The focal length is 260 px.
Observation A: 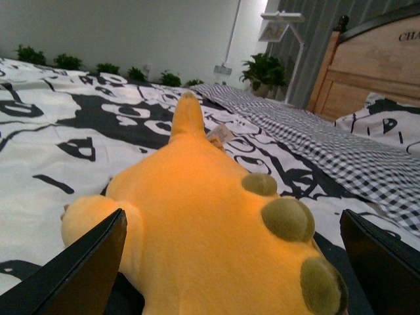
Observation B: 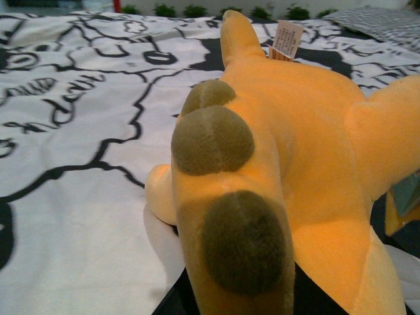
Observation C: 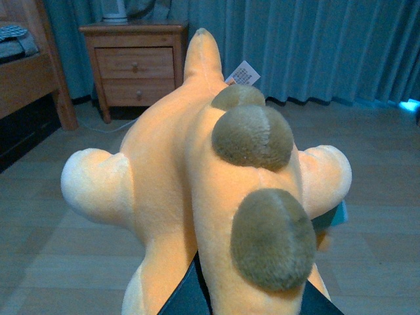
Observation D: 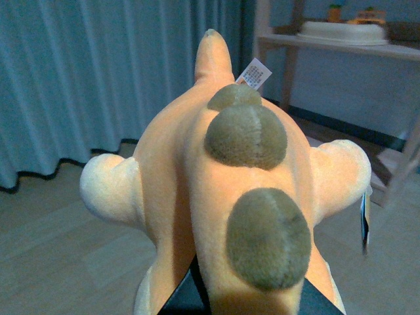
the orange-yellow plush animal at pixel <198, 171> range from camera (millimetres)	73
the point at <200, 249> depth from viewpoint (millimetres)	65
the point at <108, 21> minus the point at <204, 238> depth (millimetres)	941
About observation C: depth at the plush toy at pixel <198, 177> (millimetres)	72
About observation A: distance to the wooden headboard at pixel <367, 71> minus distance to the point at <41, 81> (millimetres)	782
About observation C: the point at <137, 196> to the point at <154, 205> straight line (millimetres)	13
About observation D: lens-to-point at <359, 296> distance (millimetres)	641
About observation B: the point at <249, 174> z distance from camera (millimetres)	70
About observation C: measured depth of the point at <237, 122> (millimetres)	67
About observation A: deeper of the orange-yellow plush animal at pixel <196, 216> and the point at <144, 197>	point at <144, 197>
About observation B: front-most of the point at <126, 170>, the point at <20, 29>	point at <126, 170>
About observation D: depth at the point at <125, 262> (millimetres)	721
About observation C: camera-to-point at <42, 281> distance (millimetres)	664
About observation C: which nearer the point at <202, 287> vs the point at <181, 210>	point at <202, 287>
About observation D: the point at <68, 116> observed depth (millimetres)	1072
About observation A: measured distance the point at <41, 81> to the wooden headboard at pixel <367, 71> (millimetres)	1602
